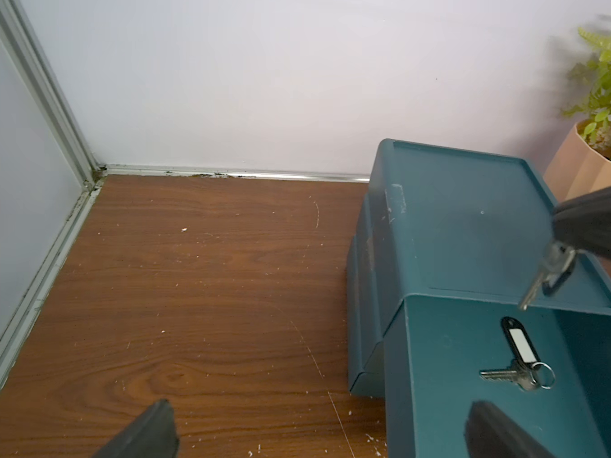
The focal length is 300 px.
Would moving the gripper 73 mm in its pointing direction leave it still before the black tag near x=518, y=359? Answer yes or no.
Yes
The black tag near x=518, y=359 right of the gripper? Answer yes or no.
Yes
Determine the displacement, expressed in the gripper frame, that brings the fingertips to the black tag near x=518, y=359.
Right: 177 mm, then down: 126 mm, then forward: 131 mm
